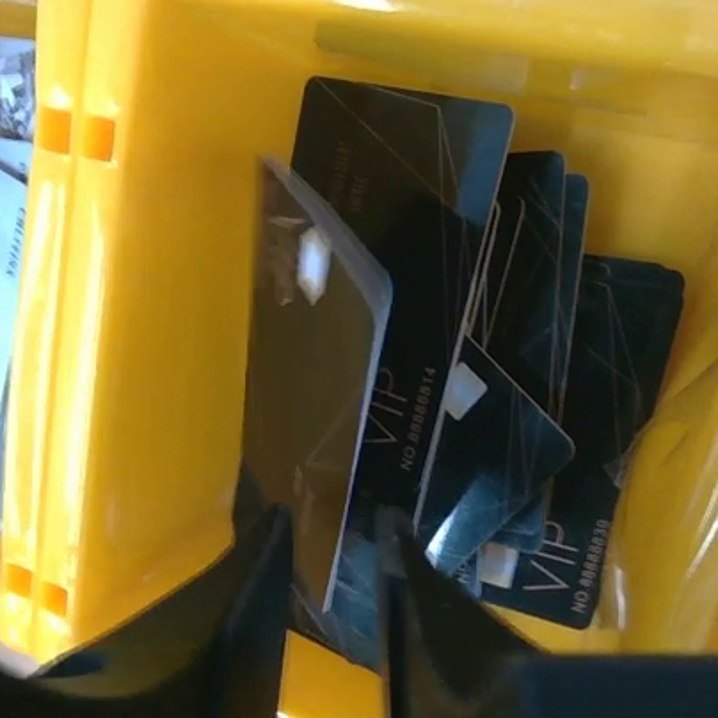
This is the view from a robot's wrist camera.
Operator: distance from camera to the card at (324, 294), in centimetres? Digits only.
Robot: 16.0
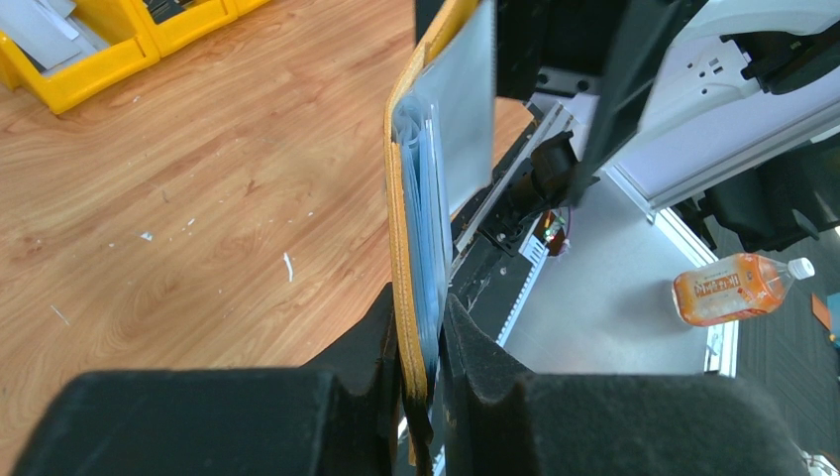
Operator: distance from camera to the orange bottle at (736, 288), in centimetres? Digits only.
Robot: 69.6
